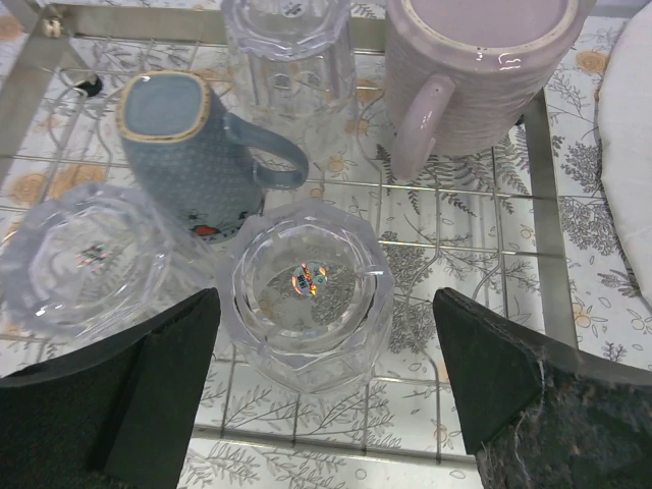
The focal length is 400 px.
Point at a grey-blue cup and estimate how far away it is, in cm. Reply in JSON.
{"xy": [186, 147], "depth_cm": 17.8}
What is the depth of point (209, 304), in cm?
13.8
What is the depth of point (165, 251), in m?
0.153
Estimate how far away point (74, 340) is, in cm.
14.7
